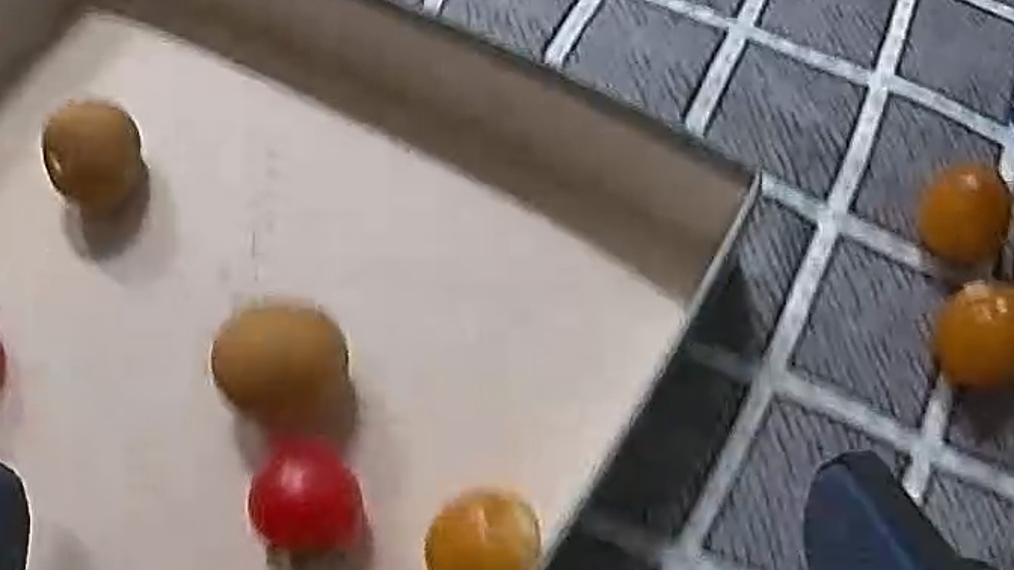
Operator: Which sideways nudge to the shiny red tomato at pixel (305, 493) is the risky one with the dull tan round fruit at pixel (88, 140) nearby, left or right from the camera's view?
Robot: Left
Operator: Using top-left origin pixel coordinates, which of the shiny red tomato at pixel (305, 493) or the dull tan round fruit at pixel (88, 140) has the maximum vertical coordinate?
Robot: The shiny red tomato
Operator: Pulling the shiny red tomato at pixel (305, 493) toward the side edge of the photo it's farthest from: left or right?
Robot: Right
Operator: Where should a robot be, right or left of the dull tan round fruit at pixel (88, 140), to pull it away from the side edge of the picture it's nearest?
Robot: Right
